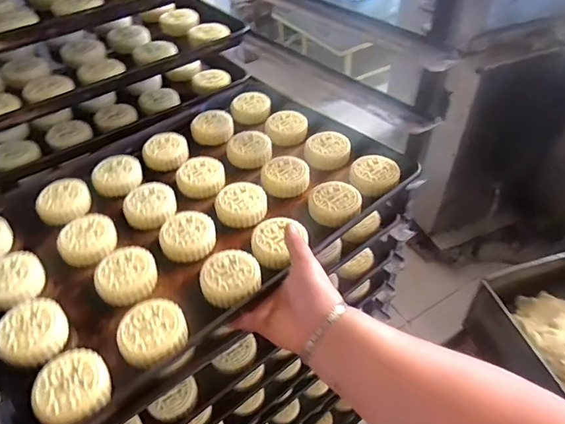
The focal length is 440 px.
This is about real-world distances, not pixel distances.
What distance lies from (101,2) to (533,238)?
6.285 feet

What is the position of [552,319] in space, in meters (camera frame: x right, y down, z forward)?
(0.657, 0.262, 1.066)

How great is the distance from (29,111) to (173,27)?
1.072ft

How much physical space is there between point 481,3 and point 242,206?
1019 millimetres

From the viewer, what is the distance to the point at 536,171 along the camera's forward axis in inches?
72.10

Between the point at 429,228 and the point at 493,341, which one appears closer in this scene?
the point at 493,341

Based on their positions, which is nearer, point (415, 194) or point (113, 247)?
point (113, 247)

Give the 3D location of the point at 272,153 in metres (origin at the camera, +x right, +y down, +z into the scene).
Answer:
(-0.017, -0.098, 0.736)

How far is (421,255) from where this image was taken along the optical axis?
194.3cm

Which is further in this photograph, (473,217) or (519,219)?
(519,219)

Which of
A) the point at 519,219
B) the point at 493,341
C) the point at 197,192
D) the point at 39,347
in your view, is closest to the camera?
the point at 39,347

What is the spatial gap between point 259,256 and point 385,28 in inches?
86.37

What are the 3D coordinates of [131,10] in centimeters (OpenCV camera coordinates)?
(-23.2, -30.9, 68.1)

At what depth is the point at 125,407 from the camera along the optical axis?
49.9cm

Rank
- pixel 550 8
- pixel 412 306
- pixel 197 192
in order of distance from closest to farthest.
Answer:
pixel 197 192 → pixel 550 8 → pixel 412 306

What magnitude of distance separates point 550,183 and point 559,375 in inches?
42.09

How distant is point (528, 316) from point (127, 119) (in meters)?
1.033

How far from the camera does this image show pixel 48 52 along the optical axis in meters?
0.830

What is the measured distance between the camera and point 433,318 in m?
1.668

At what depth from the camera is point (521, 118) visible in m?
1.763

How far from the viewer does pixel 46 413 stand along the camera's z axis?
0.390 metres

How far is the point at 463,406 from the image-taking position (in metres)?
0.339

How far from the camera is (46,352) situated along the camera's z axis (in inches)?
17.83
